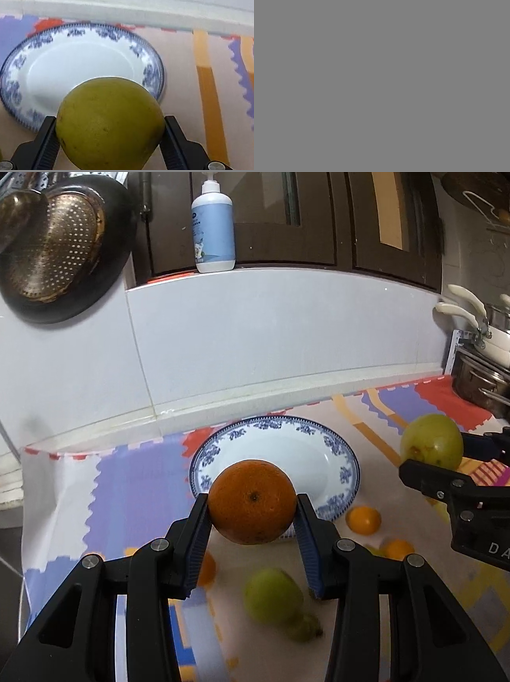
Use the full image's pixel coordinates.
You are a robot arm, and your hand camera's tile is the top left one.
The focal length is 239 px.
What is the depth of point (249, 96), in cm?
28.3
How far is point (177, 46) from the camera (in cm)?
35.7
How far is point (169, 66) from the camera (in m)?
0.327
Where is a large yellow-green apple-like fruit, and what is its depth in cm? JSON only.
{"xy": [109, 127], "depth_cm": 9.0}
